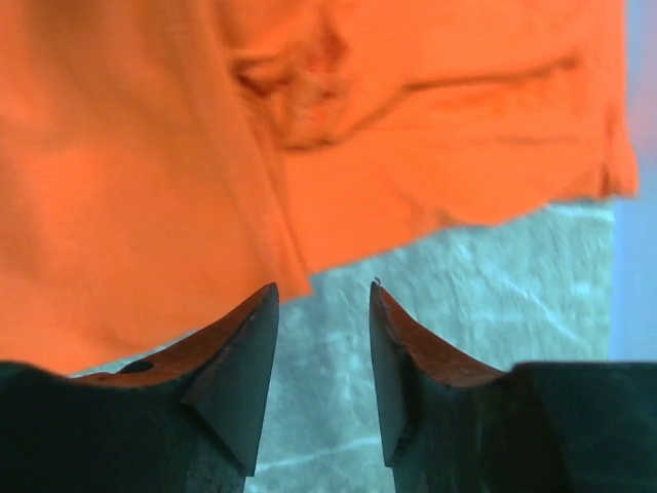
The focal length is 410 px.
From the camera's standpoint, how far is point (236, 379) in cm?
8.9

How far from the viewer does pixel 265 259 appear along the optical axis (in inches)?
7.29

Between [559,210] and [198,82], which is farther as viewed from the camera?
[559,210]

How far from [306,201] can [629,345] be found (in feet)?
0.912

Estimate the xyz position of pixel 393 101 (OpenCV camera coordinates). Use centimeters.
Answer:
(2.5, -6.4, 18.0)

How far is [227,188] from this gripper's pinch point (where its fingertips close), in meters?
0.061

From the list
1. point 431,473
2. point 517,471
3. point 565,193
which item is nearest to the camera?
point 517,471

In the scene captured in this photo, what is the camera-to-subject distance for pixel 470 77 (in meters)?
0.193

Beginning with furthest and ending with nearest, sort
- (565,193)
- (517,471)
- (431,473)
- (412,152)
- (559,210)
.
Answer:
(559,210)
(565,193)
(412,152)
(431,473)
(517,471)

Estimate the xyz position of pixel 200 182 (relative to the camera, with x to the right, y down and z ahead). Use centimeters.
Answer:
(-5.6, -2.5, 16.5)

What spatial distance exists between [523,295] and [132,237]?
0.756ft

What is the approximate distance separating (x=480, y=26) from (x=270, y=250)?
14.4cm

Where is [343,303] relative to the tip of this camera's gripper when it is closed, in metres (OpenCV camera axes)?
(0.009, 0.013, 0.069)

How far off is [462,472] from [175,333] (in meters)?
0.155

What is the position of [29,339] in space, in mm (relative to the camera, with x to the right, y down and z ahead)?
(-121, 38, 157)

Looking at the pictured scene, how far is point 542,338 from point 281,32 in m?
0.252

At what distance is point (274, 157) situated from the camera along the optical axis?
0.177 m

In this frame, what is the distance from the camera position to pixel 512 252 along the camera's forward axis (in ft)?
0.824

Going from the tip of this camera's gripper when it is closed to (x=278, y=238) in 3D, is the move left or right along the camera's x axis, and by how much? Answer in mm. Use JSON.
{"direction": "left", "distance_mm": 21}

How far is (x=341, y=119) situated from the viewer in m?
0.169

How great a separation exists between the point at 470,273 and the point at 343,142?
0.383ft

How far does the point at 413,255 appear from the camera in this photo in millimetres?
226

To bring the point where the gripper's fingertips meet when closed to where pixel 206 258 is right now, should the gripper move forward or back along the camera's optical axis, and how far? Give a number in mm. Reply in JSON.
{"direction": "forward", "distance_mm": 25}

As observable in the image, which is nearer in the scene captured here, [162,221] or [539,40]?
[162,221]

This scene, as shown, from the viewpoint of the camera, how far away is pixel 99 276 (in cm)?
16.0

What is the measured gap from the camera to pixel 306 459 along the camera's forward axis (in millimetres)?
234
